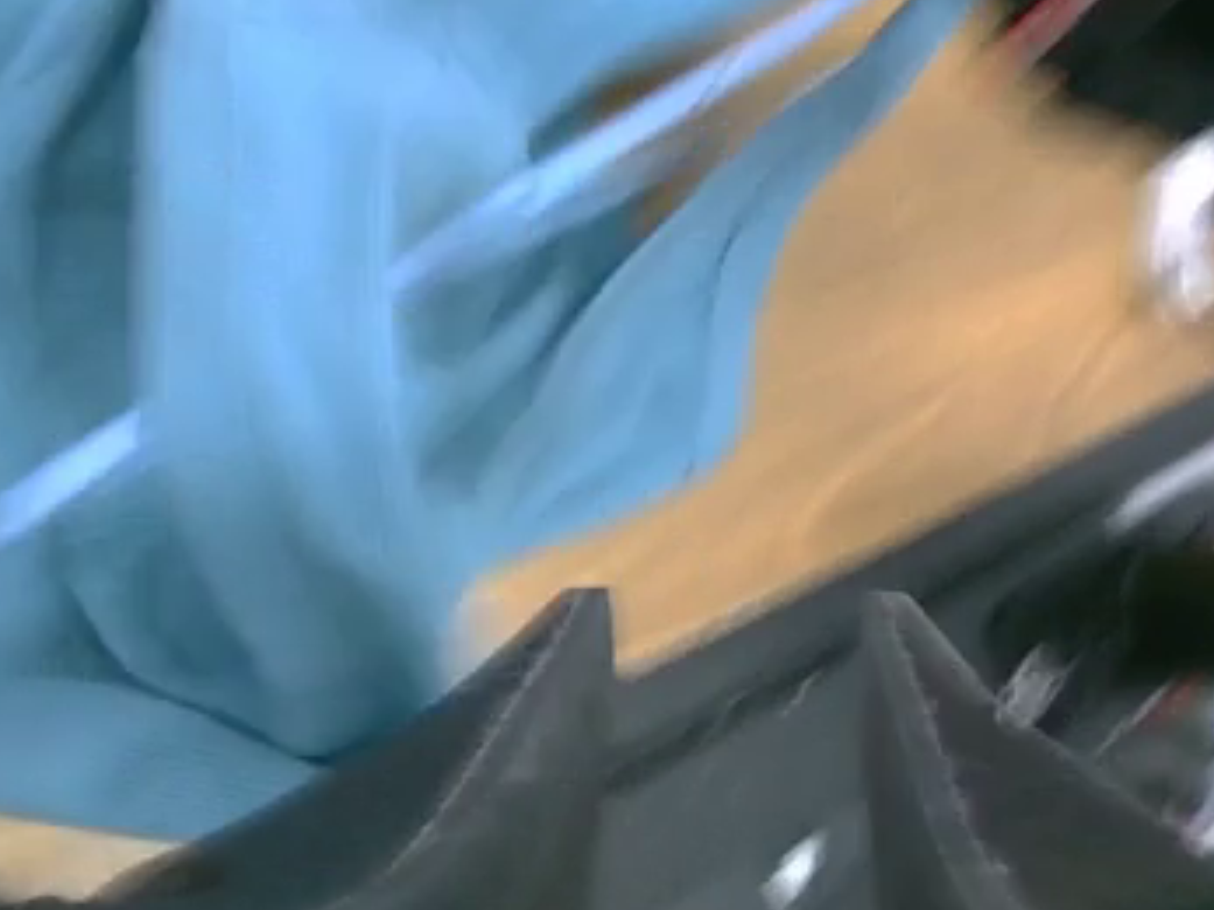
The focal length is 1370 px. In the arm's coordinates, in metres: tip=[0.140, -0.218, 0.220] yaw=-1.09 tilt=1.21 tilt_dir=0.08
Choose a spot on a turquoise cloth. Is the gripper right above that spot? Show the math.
Turquoise cloth: pixel (19, 152)
Where the gripper would land: (81, 647)
Offset right in the picture ≈ -0.021 m
Offset up in the picture ≈ 0.105 m
Picture right, in the arm's axes = (cos(yaw), sin(yaw)) = (cos(-1.09), sin(-1.09)) = (0.462, -0.887)
Picture up, in the arm's axes = (-sin(yaw), cos(yaw)) = (0.887, 0.462)
Move = offset right * picture right + offset up * picture up = -0.021 * (0.462, -0.887) + 0.105 * (0.887, 0.462) = (0.083, 0.067) m
Target = tip + move = (0.140, -0.218) + (0.083, 0.067) = (0.223, -0.151) m
Length of the move = sqrt(0.083^2 + 0.067^2) = 0.107 m
Lined up (within 0.02 m)? 0.107 >= 0.02, so no
